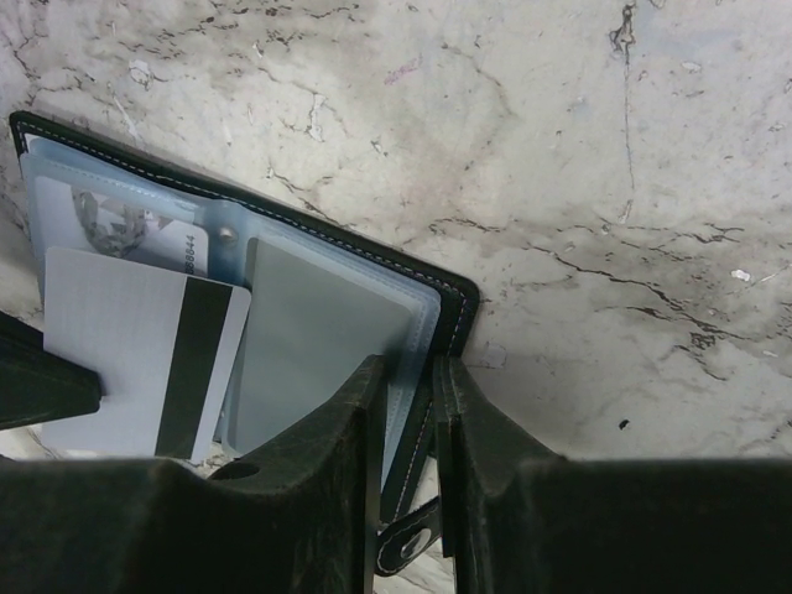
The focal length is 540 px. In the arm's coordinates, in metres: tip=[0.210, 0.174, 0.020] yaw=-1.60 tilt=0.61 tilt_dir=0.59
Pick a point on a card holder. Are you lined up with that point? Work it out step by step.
Card holder: at (157, 215)
Spot straight below the gripper: (418, 359)
Gap right in the image ≈ -0.076 m
Gap up in the image ≈ 0.038 m
Image right, in the arm's axes = (cos(yaw), sin(yaw)) = (cos(-1.60), sin(-1.60)) = (-0.029, -1.000)
Image up, in the arm's axes = (-sin(yaw), cos(yaw)) = (1.000, -0.029)
Move = gap right · image right + gap up · image up = -0.076 · (-0.029, -1.000) + 0.038 · (1.000, -0.029) = (0.040, 0.075) m
Target = tip + move = (0.210, 0.174) + (0.040, 0.075) = (0.250, 0.249) m
Distance to move = √(0.040² + 0.075²) = 0.085 m
Lined up (within 0.02 m)? 0.085 ≥ 0.02, so no
